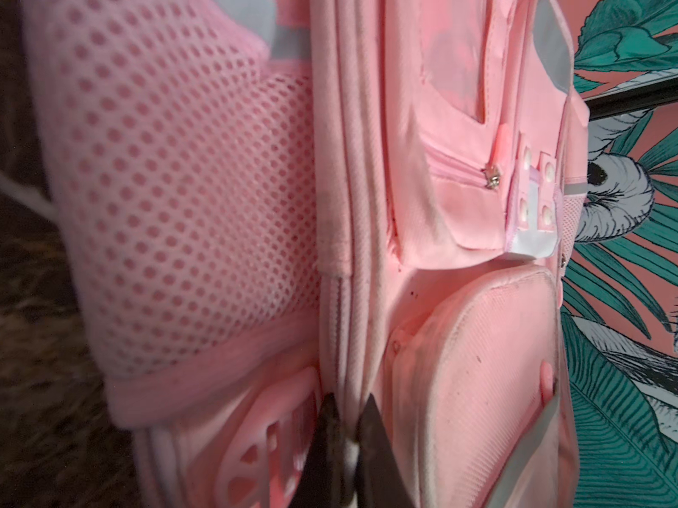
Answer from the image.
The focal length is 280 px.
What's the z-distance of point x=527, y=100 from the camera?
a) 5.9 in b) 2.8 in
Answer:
a
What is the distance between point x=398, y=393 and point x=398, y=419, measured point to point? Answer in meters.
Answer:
0.009 m
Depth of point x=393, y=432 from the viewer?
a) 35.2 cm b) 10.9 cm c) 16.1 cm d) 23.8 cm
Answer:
b
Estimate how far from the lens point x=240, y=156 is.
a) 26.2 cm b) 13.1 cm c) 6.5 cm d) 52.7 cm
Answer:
c
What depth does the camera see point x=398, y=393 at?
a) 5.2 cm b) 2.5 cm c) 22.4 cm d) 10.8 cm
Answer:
d
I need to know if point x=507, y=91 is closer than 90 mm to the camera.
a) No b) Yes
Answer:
a
